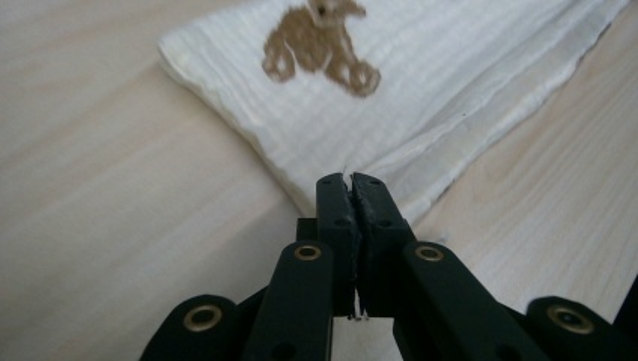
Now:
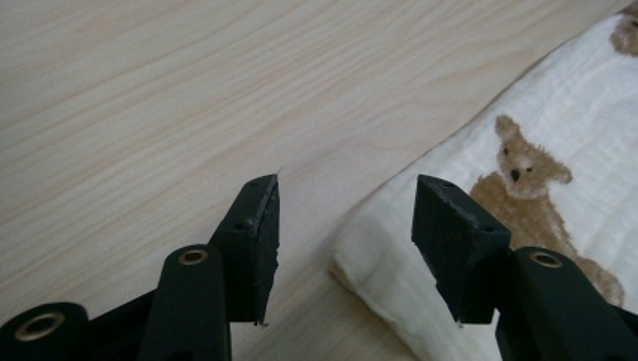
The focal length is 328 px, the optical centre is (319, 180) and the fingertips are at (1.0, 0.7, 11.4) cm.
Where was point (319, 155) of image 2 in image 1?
out of view
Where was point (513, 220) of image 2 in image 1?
[313, 38]
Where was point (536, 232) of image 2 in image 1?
[328, 44]
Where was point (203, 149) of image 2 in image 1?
out of view
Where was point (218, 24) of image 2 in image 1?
out of view
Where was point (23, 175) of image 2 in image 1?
out of view
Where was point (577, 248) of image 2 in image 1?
[356, 55]
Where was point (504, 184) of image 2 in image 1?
[312, 16]
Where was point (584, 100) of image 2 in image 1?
out of view
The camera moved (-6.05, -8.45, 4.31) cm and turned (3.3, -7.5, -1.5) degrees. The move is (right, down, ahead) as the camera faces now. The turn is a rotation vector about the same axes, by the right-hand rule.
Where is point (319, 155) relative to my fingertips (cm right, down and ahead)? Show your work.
In image 1: out of view, so can't triangulate
Depth by eye ≈ 15.3 cm
Right of the camera = (x - centre x) · depth / focal length = (319 - 319) · 15.3 / 328 = 0.0 cm
Down from the camera = (y - centre y) · depth / focal length = (155 - 180) · 15.3 / 328 = -1.2 cm
From the fingertips = (right, down, depth) - fingertips = (0.0, -1.2, 15.3) - (1.0, 0.7, 11.4) = (-1.0, -1.9, 3.9) cm
Would the fingertips close on that exact spot? no
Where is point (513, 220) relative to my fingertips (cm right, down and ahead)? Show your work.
In image 1: (313, 38)
Lens distortion: small
Corrected for the turn = (313, 38) rotated by (-3.3, 7.5, 1.5) degrees = (359, 59)
Parallax in y = 59 - 220 = -161 px
Pixels from centre = 59 - 180 = -121 px
Depth = (focal length · move down - pixels from centre · move ahead) / parallax = (328 · (-8.45) - (-121) · 4.31) / (-161) = (-2771.6 - (-521.51)) / (-161) = -2250.09 / (-161) = 14.0 cm
Right of the camera = (x - centre x) · depth / focal length = (513 - 319) · 14.0 / 328 = 8.3 cm
Down from the camera = (y - centre y) · depth / focal length = (220 - 180) · 14.0 / 328 = 1.7 cm
From the fingertips = (right, down, depth) - fingertips = (8.3, 1.7, 14.0) - (1.0, 0.7, 11.4) = (7.3, 1.0, 2.6) cm
Would the fingertips close on that exact spot? no
